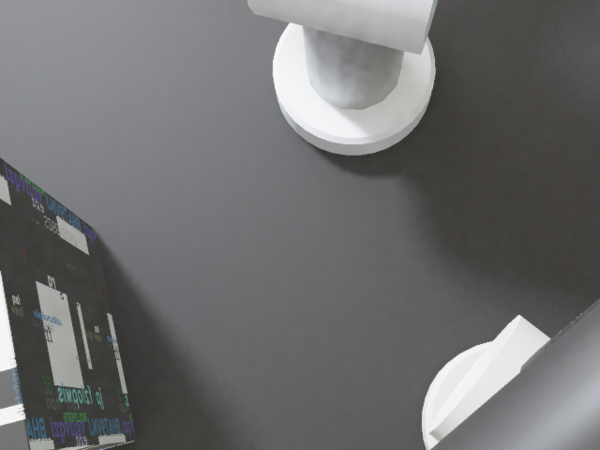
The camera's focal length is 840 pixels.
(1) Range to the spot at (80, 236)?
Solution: About 62.3 cm.
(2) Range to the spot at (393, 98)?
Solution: About 64.8 cm.
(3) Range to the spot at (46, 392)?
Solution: About 46.4 cm.
